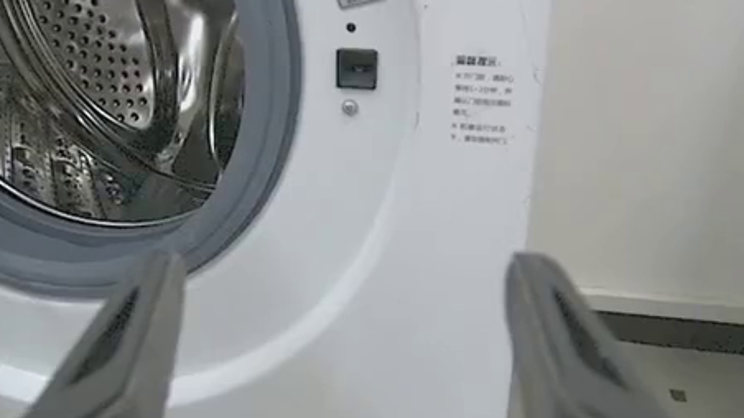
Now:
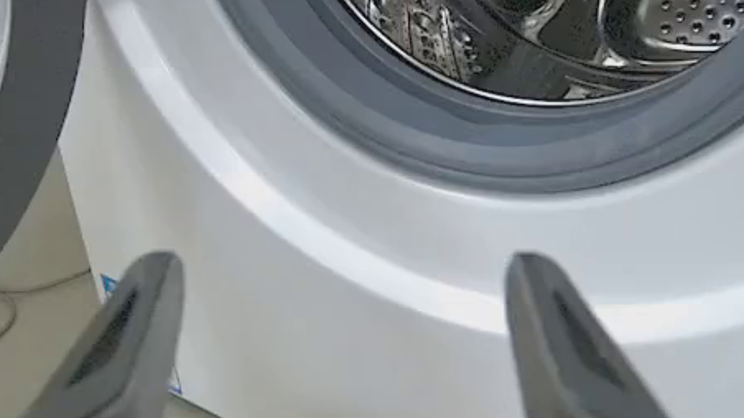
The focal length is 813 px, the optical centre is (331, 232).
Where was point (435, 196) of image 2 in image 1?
[58, 308]
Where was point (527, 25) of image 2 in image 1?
[160, 160]
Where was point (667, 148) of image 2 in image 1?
[209, 244]
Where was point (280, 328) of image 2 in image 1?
out of view
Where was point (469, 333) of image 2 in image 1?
hidden
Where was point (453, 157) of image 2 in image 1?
[65, 274]
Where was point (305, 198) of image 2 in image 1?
out of view
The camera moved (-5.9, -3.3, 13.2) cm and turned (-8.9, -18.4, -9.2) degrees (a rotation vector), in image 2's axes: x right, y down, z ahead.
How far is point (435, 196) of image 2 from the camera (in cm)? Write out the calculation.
In image 1: (58, 308)
Lens distortion: small
Without the rotation = (58, 308) rotated by (8.9, 18.4, 9.2) degrees = (330, 158)
Parallax in x = 330 - 435 = -105 px
Pixels from centre = 330 - 331 = -1 px
Depth = (focal length * move right - pixels from centre * move ahead) / parallax = (813 * (-5.9) - (-1) * 13.2) / (-105) = (-4796.7 - (-13.2)) / (-105) = -4783.5 / (-105) = 45.6 cm
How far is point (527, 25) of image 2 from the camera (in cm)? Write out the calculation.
In image 1: (160, 160)
Lens distortion: small
Without the rotation = (160, 160) rotated by (8.9, 18.4, 9.2) degrees = (447, 25)
Parallax in x = 447 - 527 = -80 px
Pixels from centre = 447 - 331 = 116 px
Depth = (focal length * move right - pixels from centre * move ahead) / parallax = (813 * (-5.9) - 116 * 13.2) / (-80) = (-4796.7 - 1531.2) / (-80) = -6327.9 / (-80) = 79.1 cm
